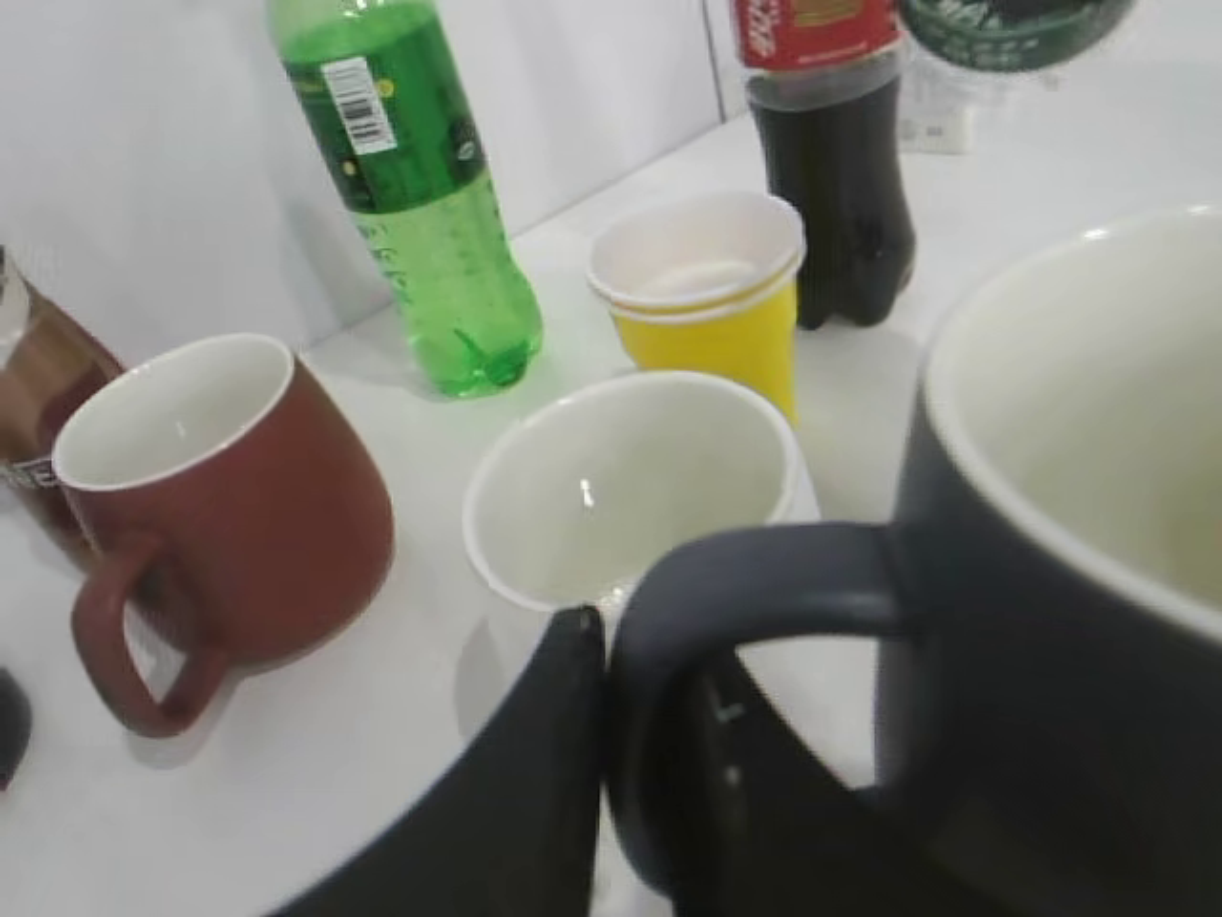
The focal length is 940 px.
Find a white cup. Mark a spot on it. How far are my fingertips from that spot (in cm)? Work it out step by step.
Where the fingertips would meet: pixel (628, 674), depth: about 12.0 cm
White cup: pixel (631, 490), depth: about 25.8 cm
Forward = object depth - fingertip depth = 25.8 - 12.0 = 13.8 cm
Right of the fingertips: about 0.3 cm
Down from the fingertips: about -1.4 cm
Straight-line distance = sqrt(forward^2 + right^2 + down^2) = sqrt(13.8^2 + 0.3^2 + (-1.4)^2) = 13.9 cm
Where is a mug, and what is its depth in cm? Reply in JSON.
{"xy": [1068, 575], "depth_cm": 6.8}
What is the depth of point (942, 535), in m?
0.08
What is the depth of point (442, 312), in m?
0.39
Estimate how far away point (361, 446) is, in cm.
32.9
